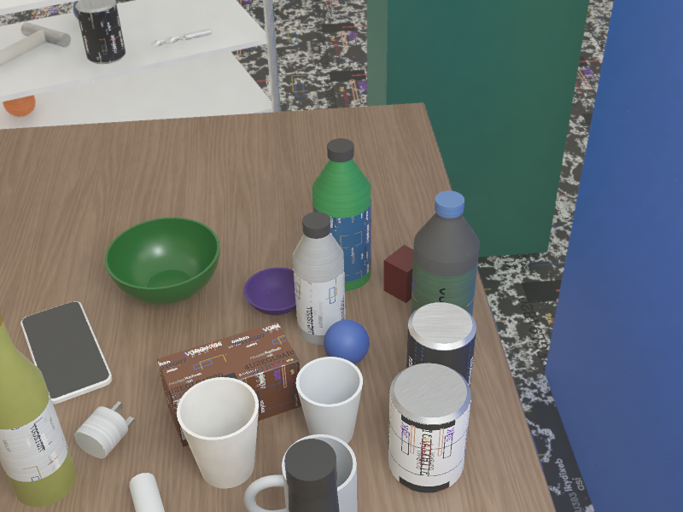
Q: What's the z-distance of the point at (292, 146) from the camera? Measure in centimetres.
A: 132.1
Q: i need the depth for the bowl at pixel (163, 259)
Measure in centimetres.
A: 110.1
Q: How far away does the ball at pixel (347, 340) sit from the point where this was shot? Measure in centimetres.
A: 93.3
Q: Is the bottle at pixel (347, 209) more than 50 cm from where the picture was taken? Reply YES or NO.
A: YES
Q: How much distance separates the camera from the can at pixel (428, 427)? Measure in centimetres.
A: 76.8
